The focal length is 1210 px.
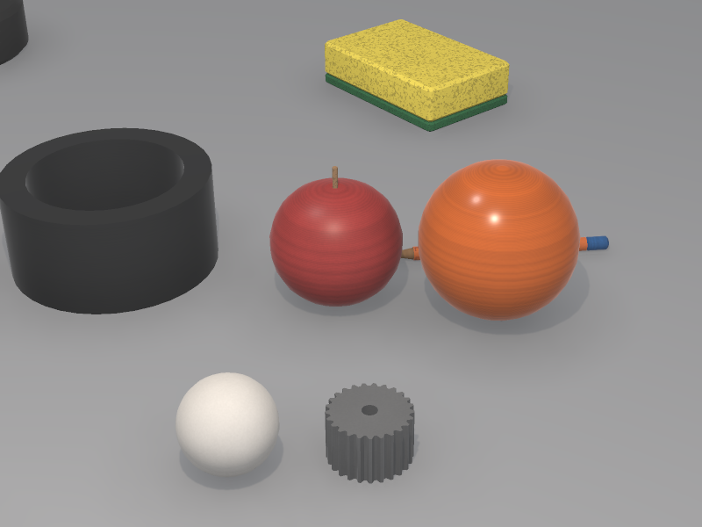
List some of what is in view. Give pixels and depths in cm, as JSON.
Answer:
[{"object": "ball", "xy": [498, 240], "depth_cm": 51.4}]

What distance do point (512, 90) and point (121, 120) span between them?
9.89 inches

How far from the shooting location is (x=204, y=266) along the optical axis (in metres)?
0.591

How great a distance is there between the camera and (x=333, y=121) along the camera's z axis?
750 mm

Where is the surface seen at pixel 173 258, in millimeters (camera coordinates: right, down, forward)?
(-83, -2, 569)

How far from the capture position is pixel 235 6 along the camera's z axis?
932 millimetres

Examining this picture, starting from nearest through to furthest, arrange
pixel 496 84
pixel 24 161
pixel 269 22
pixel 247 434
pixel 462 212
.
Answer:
pixel 247 434, pixel 462 212, pixel 24 161, pixel 496 84, pixel 269 22

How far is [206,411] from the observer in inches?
17.65

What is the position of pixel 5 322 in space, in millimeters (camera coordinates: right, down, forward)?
(-160, 28, 563)

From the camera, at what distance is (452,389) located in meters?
0.516

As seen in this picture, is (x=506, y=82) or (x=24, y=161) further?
(x=506, y=82)

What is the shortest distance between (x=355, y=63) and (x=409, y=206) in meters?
0.152

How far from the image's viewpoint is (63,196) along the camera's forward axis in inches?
24.49

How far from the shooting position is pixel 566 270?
0.531m

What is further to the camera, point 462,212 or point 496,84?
point 496,84

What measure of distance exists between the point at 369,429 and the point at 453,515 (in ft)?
0.146

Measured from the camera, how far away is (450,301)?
542 mm

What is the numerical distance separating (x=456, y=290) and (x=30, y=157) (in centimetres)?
22.7
